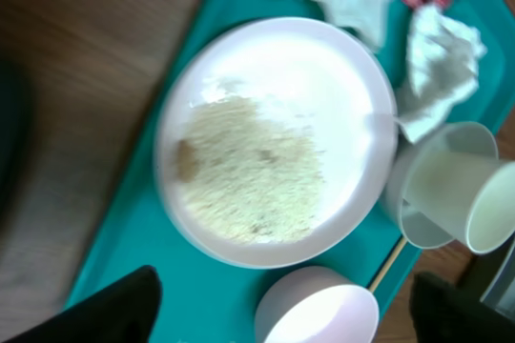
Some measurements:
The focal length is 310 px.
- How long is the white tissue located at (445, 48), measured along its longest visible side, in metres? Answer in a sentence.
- Based on the photo, the length of the white tissue located at (445, 48) is estimated at 0.091m.
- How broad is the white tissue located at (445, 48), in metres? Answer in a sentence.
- To grasp the white tissue located at (445, 48), the gripper must open about 0.054m.
